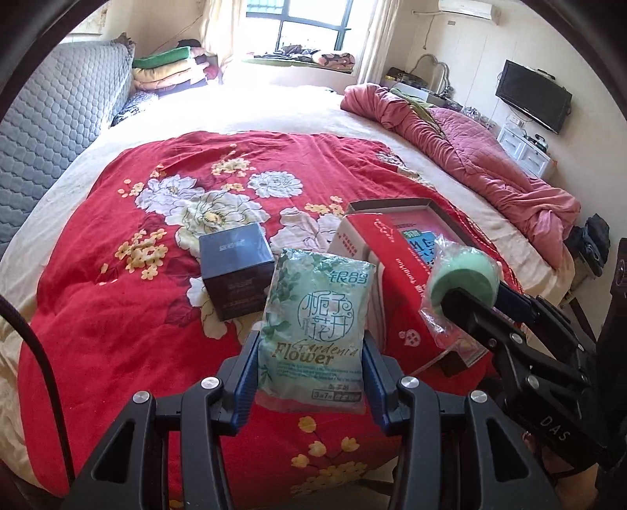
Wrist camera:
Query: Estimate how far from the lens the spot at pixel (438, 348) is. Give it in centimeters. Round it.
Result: around 17 cm
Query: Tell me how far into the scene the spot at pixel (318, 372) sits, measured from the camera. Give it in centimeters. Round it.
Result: around 9 cm
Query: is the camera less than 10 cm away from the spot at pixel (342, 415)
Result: nope
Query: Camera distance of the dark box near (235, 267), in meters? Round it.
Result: around 0.22 m
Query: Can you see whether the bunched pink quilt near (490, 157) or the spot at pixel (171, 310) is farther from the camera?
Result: the bunched pink quilt near (490, 157)
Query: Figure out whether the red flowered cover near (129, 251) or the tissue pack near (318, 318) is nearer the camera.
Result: the tissue pack
